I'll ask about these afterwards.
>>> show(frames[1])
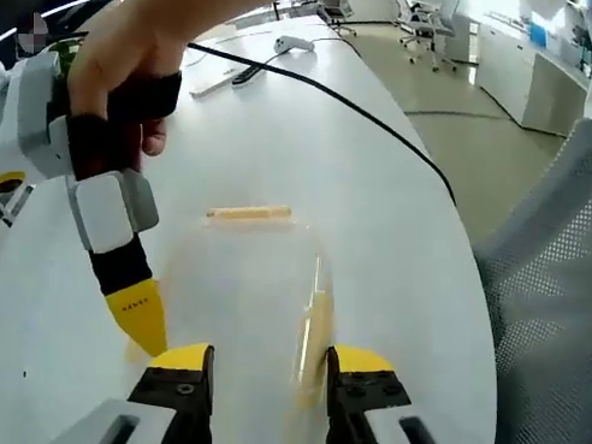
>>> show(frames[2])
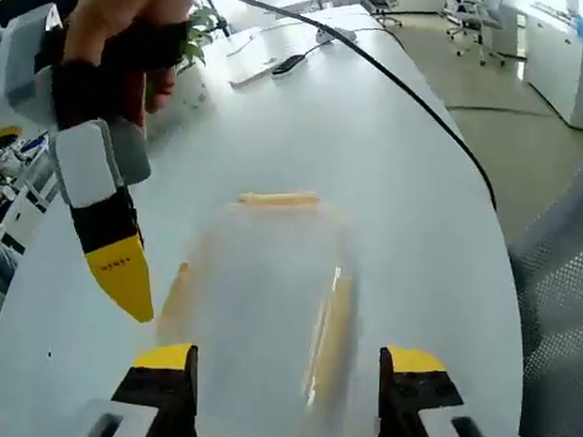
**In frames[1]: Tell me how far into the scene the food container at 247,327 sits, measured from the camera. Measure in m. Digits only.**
0.202

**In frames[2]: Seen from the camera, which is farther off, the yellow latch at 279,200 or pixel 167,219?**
pixel 167,219

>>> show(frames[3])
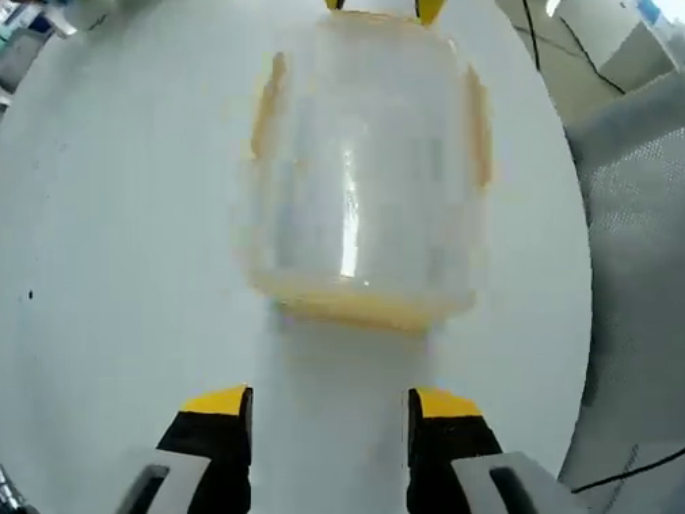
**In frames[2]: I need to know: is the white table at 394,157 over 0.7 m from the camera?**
nope

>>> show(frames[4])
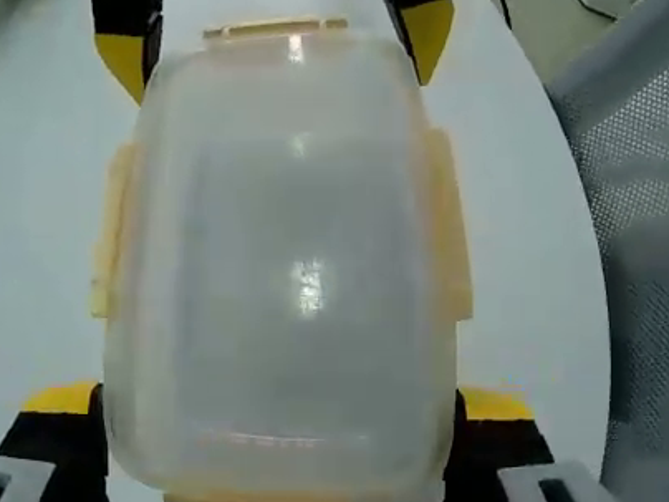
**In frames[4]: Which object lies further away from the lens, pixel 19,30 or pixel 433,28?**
pixel 19,30

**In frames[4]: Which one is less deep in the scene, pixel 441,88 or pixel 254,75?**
pixel 254,75

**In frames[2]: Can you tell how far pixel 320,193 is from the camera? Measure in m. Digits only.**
0.286

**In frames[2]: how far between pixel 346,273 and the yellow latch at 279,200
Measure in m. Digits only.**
0.120

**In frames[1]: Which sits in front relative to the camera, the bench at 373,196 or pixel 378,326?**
pixel 378,326

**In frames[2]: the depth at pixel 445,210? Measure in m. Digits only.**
0.225

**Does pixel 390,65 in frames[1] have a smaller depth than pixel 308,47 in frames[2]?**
nope

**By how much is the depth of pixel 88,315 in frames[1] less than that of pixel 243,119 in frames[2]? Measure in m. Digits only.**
0.230

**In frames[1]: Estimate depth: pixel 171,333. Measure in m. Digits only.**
0.205

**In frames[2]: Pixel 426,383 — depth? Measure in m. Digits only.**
0.069

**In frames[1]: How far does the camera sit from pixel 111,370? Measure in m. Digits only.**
0.183

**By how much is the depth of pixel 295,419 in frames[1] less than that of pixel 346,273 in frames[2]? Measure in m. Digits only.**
0.069

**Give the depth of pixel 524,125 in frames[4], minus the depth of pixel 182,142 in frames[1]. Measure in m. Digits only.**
-0.217

